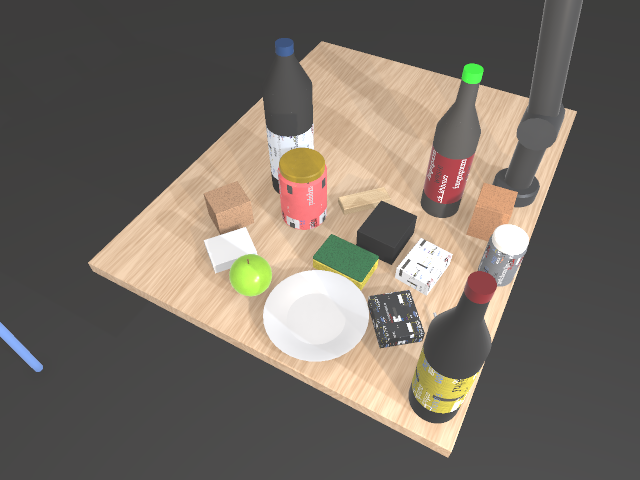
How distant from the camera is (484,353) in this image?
23.03 inches

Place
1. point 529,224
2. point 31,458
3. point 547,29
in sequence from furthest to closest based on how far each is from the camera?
point 31,458 → point 529,224 → point 547,29

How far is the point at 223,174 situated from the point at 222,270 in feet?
0.843

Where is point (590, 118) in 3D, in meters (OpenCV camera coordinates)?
(1.419, -0.638, 2.632)

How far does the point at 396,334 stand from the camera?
2.587 feet

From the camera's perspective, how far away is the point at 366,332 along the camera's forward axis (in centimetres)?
82.3

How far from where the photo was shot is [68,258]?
2.065m

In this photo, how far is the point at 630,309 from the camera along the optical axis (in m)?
1.887

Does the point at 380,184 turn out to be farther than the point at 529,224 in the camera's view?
Yes

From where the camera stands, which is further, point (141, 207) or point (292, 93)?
point (141, 207)

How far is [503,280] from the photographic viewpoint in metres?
0.857

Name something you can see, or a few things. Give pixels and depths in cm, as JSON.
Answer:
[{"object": "plate", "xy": [316, 315], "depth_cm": 83.9}, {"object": "block", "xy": [363, 200], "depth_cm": 99.0}]

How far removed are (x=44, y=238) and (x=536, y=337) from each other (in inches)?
79.32

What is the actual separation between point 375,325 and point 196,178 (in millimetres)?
507

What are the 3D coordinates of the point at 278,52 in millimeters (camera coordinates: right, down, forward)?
(-67, -304, 812)

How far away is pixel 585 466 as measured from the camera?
1532 millimetres

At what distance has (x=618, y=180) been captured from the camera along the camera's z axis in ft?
7.650

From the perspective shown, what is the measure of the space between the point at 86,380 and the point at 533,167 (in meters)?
1.564
